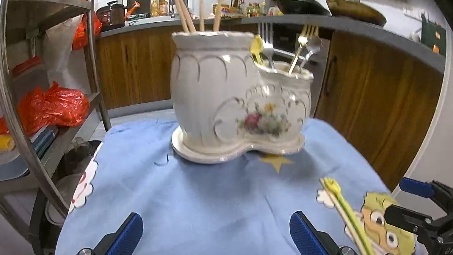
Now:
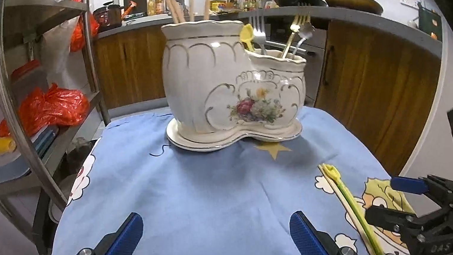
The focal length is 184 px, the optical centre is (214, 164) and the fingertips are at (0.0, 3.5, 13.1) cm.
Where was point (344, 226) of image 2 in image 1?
[343, 239]
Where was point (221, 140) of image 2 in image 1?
[227, 152]
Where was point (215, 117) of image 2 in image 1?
[223, 131]
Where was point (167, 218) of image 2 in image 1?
[170, 229]
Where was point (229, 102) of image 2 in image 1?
[237, 115]
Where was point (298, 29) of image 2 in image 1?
[306, 43]
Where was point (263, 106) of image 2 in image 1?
[270, 121]
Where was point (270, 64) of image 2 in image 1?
[279, 79]
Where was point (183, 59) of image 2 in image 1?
[193, 70]
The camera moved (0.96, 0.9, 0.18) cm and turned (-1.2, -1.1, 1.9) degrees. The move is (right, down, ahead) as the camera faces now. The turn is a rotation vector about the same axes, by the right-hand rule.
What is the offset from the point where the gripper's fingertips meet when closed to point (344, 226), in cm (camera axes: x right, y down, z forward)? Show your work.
In image 1: (343, 239)
Lens distortion: too large to triangulate
Estimated depth ≈ 14.0 cm
Right of the camera ≈ 12.9 cm
Down from the camera ≈ 6.1 cm
Offset = (right, down, depth) − fingertips = (12.9, 6.1, 14.0) − (0.0, 3.5, 13.1) = (12.9, 2.6, 0.9) cm
Is that point where the fingertips would close? no
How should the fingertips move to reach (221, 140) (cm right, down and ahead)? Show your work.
In image 1: (227, 152)
Lens distortion: small
With the camera's turn undone = (227, 152) rotated by (1.2, 1.1, -1.9) degrees = (230, 148)
Disparity in x = 230 − 221 = 9 px, too small to triangulate
Estimated depth ≈ 21.1 cm
Right of the camera = (x − centre x) × depth / focal length = (221 − 214) × 21.1 / 184 = 0.8 cm
Down from the camera = (y − centre y) × depth / focal length = (140 − 164) × 21.1 / 184 = -2.8 cm
Offset = (right, down, depth) − fingertips = (0.8, -2.8, 21.1) − (0.0, 3.5, 13.1) = (0.8, -6.3, 8.0) cm
Is that point where the fingertips would close? no
